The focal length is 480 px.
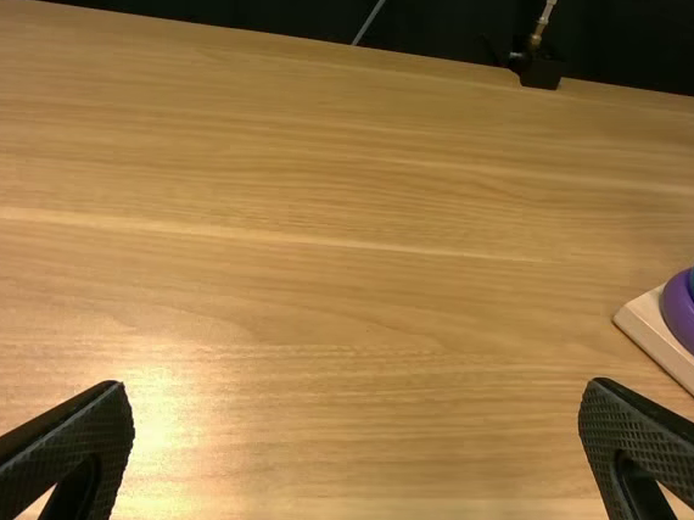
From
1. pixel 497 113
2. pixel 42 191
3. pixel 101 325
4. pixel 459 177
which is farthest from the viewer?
pixel 497 113

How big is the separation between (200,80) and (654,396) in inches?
17.19

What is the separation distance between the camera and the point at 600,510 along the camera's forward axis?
21.3 centimetres

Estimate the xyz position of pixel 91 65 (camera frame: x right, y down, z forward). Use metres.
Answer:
(-0.239, -0.183, 0.438)

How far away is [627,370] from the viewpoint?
27.3 cm

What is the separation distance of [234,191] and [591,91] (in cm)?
48.2

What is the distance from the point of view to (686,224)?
1.295 feet

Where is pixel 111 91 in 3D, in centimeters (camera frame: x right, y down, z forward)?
(-20.4, -14.6, 40.8)

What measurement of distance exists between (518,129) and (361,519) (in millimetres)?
400

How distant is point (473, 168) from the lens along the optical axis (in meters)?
0.406

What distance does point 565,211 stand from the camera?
0.381 metres

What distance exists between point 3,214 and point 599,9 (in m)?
0.751

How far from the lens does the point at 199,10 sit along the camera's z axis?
0.577 metres

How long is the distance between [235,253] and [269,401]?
0.101 m

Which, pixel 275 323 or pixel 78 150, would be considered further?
pixel 78 150

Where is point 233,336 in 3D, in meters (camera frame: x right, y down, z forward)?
(-0.059, 0.040, 0.251)

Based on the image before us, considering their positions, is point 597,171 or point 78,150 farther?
point 597,171

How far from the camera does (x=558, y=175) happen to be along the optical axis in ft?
1.375

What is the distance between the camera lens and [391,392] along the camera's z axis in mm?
241

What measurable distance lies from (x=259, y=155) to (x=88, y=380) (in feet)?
0.694

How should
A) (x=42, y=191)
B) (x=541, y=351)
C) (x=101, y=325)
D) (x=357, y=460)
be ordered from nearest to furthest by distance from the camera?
(x=357, y=460) < (x=101, y=325) < (x=541, y=351) < (x=42, y=191)

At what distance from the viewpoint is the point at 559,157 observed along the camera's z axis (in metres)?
0.444

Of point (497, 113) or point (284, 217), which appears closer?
point (284, 217)
